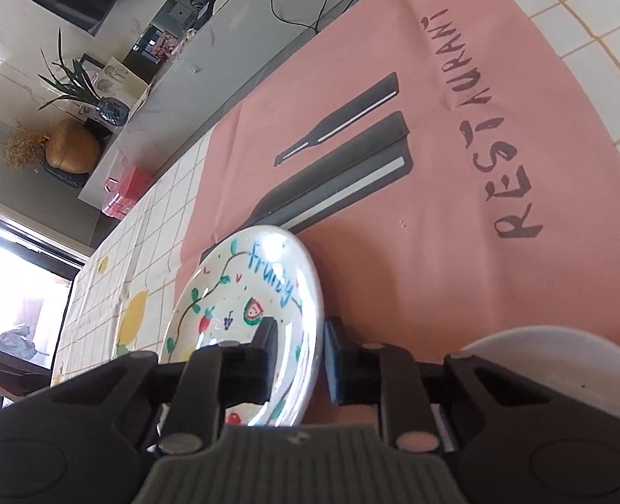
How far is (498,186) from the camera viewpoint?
139mm

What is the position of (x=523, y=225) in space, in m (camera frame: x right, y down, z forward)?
(0.074, -0.009, 0.126)

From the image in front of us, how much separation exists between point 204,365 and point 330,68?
9.68 inches

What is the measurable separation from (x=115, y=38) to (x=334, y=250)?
6.525 ft

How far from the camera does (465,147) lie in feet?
0.515

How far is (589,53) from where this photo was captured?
122 millimetres

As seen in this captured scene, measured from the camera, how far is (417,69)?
0.198 meters

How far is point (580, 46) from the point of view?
0.126 m

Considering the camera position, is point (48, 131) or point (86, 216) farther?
point (86, 216)

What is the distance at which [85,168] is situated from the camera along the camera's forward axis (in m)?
2.101

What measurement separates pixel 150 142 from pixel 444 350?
202.5cm

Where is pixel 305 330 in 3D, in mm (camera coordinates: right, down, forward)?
(-2, 32, 164)

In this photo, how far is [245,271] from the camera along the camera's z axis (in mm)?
229

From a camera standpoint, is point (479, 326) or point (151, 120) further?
point (151, 120)

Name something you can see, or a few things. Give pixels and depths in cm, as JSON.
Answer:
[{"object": "white bowl", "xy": [592, 369], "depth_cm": 8.6}, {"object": "pink placemat", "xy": [495, 126], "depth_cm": 14.8}]

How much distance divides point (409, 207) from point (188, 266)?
0.640ft

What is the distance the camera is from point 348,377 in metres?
0.092

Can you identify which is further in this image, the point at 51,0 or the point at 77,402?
the point at 51,0
